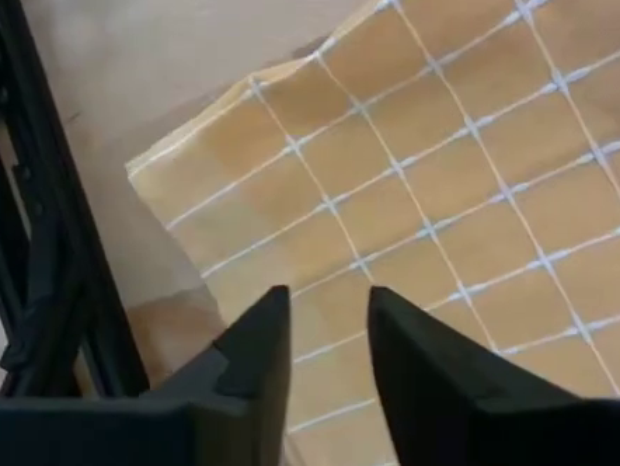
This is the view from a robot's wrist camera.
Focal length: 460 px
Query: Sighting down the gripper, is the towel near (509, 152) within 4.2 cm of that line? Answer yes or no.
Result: no
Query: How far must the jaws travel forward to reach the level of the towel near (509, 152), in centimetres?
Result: 8.8 cm
